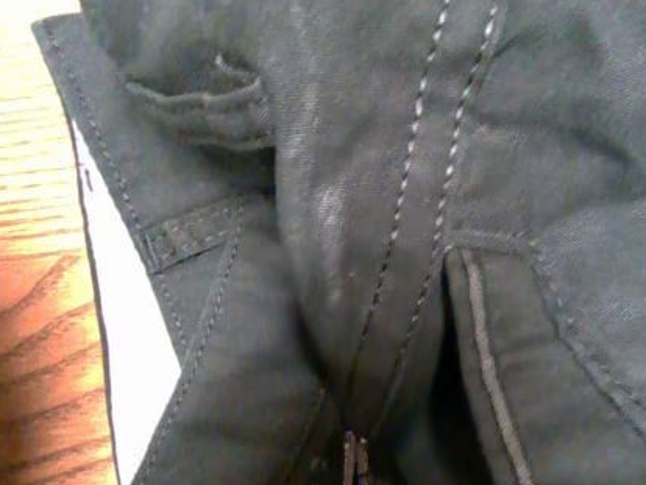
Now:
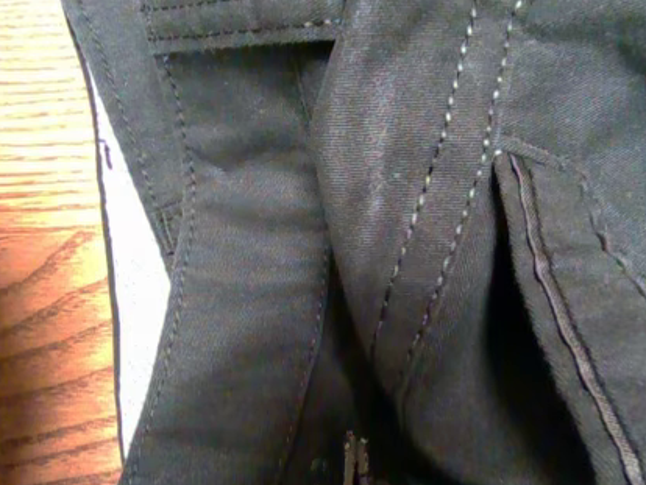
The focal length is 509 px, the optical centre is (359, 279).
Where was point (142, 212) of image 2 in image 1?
[126, 233]
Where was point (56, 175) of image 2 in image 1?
[40, 201]
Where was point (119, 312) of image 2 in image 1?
[105, 331]
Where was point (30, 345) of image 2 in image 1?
[23, 370]
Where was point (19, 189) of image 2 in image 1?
[4, 218]
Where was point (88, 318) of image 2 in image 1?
[78, 341]
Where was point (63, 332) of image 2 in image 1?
[54, 356]
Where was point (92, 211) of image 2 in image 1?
[76, 234]
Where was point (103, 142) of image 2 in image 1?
[83, 166]
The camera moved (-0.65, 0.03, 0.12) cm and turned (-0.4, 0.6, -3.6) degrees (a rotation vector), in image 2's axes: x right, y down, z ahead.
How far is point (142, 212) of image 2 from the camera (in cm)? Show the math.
Match in image 1: (126, 233)
Lens distortion: small
Without the rotation = (126, 233) rotated by (0.4, -0.6, 3.6) degrees = (123, 214)
Parallax in x = 123 − 142 = -19 px
Pixels from centre = 123 − 359 = -236 px
Depth = (focal length × move right − pixels from centre × move ahead) ÷ parallax = (509 × (-0.65) − (-236) × 0.12) ÷ (-19) = (-330.85 − (-28.32)) ÷ (-19) = -302.53 ÷ (-19) = 15.9 cm
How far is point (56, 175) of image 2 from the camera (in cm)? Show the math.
Match in image 1: (40, 201)
Lens distortion: small
Without the rotation = (40, 201) rotated by (0.4, -0.6, 3.6) degrees = (38, 177)
Parallax in x = 38 − 56 = -18 px
Pixels from centre = 38 − 359 = -321 px
Depth = (focal length × move right − pixels from centre × move ahead) ÷ parallax = (509 × (-0.65) − (-321) × 0.12) ÷ (-18) = (-330.85 − (-38.52)) ÷ (-18) = -292.33 ÷ (-18) = 16.2 cm
